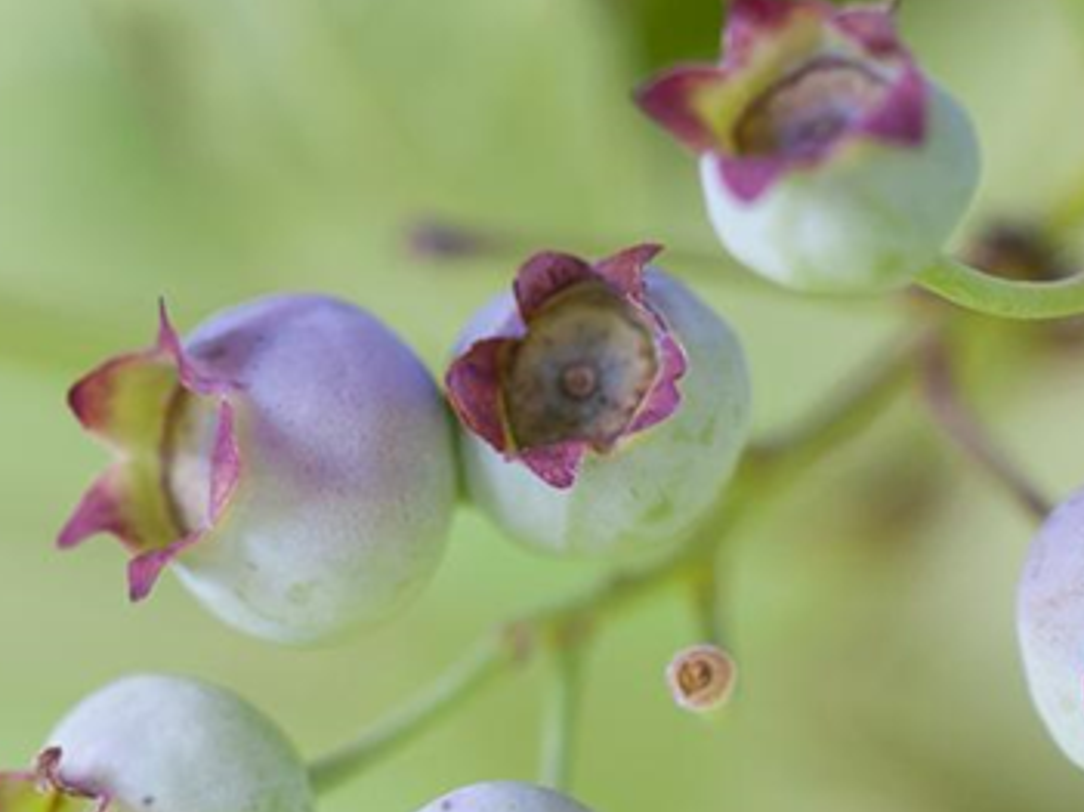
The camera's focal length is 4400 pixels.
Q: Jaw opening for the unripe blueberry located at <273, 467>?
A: About 0.9 centimetres.
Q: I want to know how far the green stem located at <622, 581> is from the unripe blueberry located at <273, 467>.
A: About 1.3 centimetres.
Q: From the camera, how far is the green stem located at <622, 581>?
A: About 12.4 centimetres.
